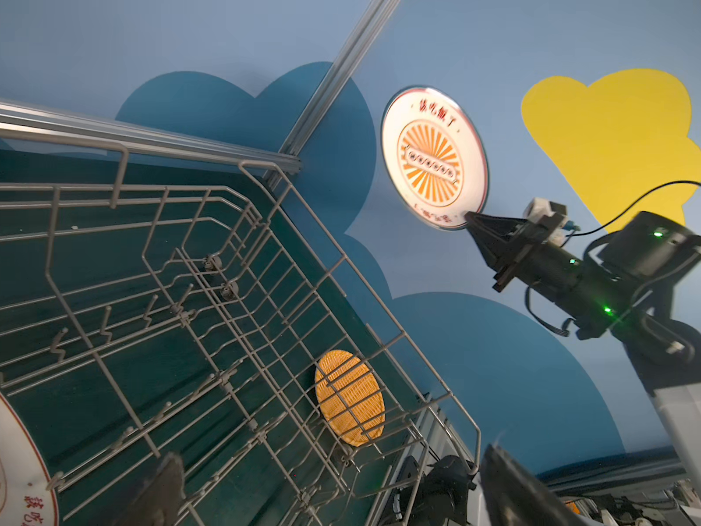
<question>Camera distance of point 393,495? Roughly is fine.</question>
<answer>0.49m.</answer>
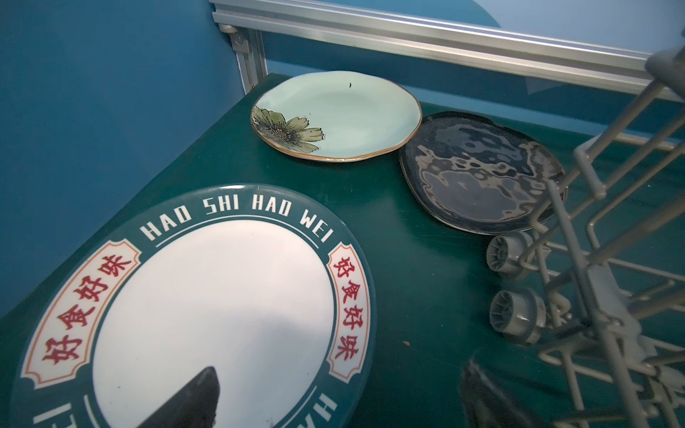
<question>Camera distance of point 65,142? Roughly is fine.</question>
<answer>0.20m.</answer>
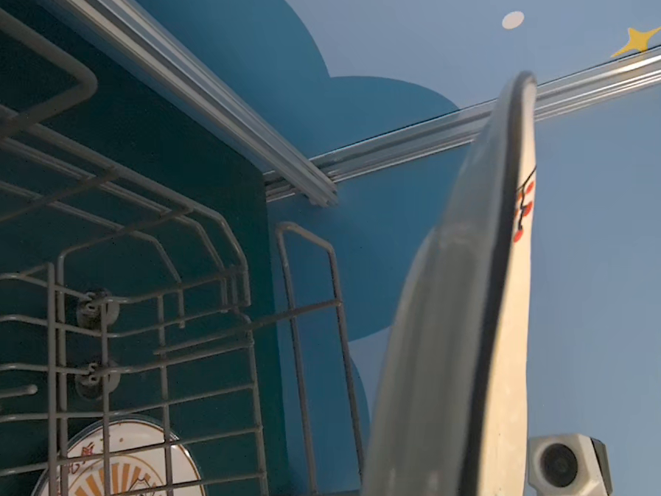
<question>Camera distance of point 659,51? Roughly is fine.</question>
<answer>0.61m.</answer>
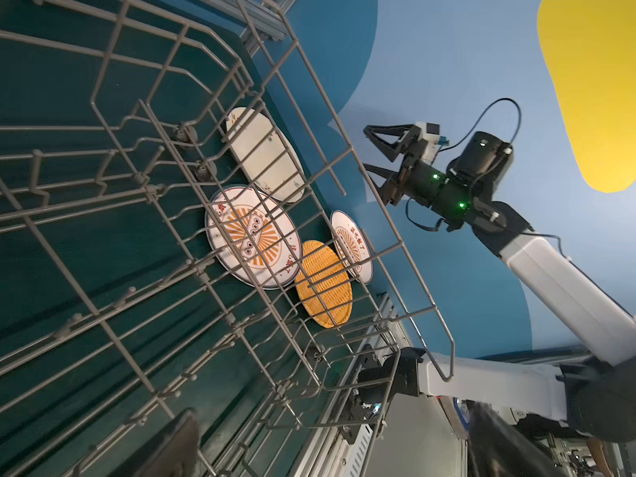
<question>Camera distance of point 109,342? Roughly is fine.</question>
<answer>0.26m.</answer>
